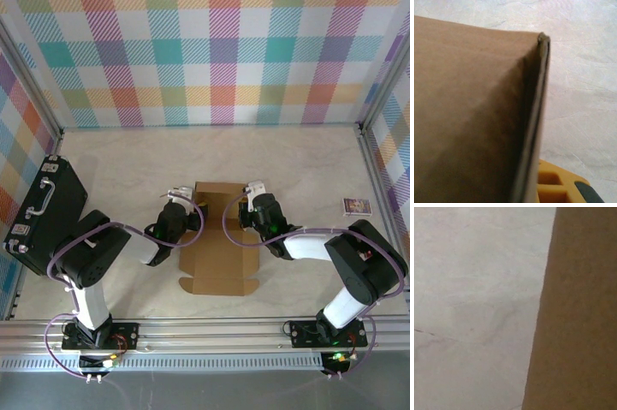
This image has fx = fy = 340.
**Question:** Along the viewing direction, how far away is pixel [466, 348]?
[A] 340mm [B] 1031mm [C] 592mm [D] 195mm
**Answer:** D

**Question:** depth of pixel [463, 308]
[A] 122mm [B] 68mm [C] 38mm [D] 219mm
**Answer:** D

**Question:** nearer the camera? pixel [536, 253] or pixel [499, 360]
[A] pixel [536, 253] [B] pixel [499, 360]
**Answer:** B

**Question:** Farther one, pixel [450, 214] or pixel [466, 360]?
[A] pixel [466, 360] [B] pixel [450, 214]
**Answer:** B

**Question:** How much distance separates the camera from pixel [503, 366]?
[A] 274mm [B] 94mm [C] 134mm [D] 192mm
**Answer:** D

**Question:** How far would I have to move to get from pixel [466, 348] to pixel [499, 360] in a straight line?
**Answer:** 20mm.

